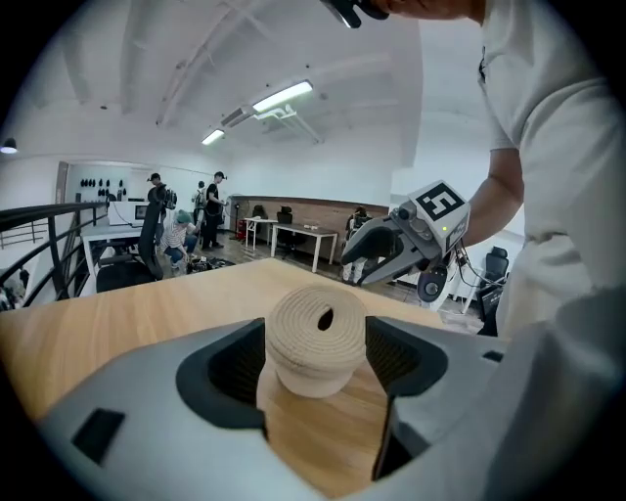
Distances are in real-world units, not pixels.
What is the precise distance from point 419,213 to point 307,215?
134.21 inches

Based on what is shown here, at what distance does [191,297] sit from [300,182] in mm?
3526

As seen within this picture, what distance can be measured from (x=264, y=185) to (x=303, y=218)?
5.503ft

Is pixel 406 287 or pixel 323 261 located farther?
pixel 323 261

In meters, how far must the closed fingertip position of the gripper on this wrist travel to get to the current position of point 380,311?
0.397

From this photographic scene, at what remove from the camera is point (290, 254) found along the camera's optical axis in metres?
3.484

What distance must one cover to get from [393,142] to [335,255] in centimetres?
262.5

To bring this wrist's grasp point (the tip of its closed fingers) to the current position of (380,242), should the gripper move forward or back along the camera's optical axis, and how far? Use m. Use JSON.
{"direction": "forward", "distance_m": 0.135}

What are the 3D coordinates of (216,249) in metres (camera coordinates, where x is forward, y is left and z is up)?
(3.082, 2.314, -0.036)

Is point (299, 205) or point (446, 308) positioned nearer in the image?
point (446, 308)

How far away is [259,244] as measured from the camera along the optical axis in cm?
404.6

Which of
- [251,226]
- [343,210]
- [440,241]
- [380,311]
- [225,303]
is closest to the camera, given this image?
[440,241]

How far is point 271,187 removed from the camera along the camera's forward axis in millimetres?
3883

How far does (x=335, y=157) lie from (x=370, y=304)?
3245 mm

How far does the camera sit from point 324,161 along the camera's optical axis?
3.032 m

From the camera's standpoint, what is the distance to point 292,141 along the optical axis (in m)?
3.322

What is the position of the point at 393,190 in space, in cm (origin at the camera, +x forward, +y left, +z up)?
(225.2, -132.2, 97.3)

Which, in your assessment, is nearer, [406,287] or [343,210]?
[406,287]

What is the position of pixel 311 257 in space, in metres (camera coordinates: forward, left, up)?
(3.474, 0.099, -0.244)

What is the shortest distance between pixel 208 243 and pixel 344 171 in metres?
3.512

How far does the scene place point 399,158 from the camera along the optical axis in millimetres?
2278

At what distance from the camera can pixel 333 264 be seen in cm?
319.7

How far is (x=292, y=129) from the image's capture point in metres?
2.541

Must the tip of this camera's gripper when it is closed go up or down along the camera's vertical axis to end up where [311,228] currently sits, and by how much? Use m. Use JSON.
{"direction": "up", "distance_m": 0.444}

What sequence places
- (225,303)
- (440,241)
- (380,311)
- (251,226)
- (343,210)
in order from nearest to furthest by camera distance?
(440,241), (225,303), (380,311), (343,210), (251,226)

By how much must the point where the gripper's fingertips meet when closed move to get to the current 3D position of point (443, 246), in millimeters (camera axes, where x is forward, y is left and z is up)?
(54, -165, 55)

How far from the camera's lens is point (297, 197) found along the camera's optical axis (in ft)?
11.552
